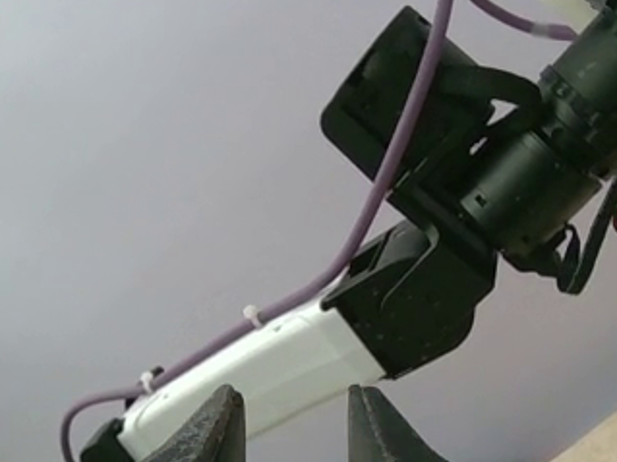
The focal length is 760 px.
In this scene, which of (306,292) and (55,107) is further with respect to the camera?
(55,107)

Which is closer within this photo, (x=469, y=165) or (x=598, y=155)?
(x=598, y=155)

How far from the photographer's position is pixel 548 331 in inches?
34.28

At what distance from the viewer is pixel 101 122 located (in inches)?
33.00

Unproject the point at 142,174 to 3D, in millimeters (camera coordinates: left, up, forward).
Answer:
(183, 61, 847)

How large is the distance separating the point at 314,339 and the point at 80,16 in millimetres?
564

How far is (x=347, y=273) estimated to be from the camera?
1.345ft

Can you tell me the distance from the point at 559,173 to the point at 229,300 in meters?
0.58

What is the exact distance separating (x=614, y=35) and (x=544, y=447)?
0.69m

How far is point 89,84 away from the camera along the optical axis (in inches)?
32.74

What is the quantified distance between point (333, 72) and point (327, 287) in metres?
0.45

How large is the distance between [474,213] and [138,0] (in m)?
0.58

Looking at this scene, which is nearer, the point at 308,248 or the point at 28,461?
the point at 308,248

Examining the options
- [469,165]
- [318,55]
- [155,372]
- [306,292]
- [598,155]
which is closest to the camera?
[598,155]

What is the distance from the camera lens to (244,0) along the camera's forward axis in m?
0.81

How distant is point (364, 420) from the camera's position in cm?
11.8

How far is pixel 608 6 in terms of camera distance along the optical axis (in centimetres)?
32.6

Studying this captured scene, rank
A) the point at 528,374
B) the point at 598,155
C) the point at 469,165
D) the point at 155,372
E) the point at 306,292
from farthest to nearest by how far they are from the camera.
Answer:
1. the point at 528,374
2. the point at 155,372
3. the point at 306,292
4. the point at 469,165
5. the point at 598,155

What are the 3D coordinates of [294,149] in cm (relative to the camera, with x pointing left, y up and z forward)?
(1.4, 8.7, 83.5)

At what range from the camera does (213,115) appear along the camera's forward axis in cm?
83.2

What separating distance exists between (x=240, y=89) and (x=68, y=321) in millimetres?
335

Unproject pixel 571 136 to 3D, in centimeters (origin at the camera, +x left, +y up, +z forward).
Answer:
(-11.3, 4.0, 32.9)

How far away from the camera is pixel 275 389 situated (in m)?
0.42
